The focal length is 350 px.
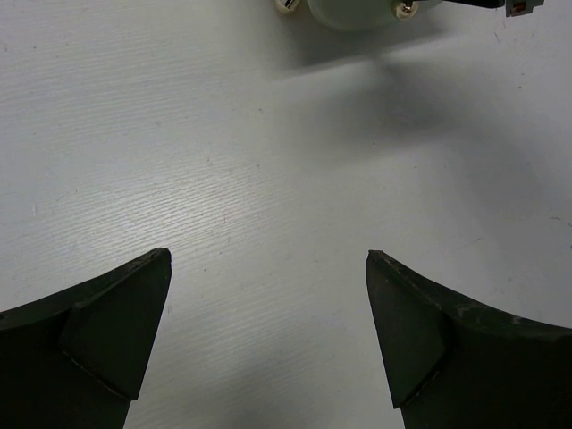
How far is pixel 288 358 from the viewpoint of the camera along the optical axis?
0.279 m

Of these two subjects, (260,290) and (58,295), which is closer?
(58,295)

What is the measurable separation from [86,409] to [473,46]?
496 millimetres

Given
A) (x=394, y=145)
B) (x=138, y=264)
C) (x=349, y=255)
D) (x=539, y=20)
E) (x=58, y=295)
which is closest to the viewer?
(x=58, y=295)

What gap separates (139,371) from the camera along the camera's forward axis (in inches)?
4.67

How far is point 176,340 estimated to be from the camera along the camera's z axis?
260 mm

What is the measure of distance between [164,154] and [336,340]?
210mm

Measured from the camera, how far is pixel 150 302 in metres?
0.128

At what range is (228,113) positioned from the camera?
310 mm

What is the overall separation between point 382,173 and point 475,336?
0.947ft

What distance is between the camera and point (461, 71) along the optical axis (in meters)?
0.397

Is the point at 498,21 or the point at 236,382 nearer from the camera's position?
the point at 236,382

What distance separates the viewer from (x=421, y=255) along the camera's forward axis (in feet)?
1.088

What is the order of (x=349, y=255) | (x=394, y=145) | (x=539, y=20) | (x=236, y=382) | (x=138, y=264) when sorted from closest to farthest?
(x=138, y=264)
(x=236, y=382)
(x=349, y=255)
(x=394, y=145)
(x=539, y=20)

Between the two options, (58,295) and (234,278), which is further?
(234,278)

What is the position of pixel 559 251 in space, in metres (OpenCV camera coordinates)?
(0.306, 0.037, 0.379)

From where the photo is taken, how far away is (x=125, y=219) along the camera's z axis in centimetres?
26.8

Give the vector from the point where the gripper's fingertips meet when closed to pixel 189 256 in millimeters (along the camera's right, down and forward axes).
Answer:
(-65, 13, 126)

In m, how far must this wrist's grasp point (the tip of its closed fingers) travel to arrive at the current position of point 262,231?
0.146

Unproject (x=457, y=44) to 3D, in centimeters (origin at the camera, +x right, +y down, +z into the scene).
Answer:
(20.7, -20.3, 40.5)

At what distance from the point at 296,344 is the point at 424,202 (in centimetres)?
18.6

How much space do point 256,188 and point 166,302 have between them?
0.117m

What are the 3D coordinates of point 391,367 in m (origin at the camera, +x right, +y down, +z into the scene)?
(0.037, 0.049, 0.115)

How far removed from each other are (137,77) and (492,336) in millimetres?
315

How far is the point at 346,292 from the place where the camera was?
30.4cm

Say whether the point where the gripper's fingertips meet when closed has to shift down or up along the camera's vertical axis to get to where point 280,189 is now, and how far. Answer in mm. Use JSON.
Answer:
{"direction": "up", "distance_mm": 41}

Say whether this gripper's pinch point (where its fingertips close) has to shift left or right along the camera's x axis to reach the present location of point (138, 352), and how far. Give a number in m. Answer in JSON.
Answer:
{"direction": "left", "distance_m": 0.042}
